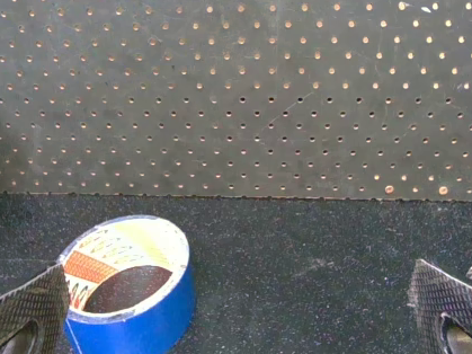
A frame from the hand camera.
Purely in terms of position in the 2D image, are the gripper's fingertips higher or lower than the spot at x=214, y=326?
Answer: higher
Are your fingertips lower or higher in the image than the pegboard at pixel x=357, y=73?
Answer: lower
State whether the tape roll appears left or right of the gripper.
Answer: left
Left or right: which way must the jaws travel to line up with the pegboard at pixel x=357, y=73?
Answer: right
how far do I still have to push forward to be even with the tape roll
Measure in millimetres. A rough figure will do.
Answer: 145 millimetres
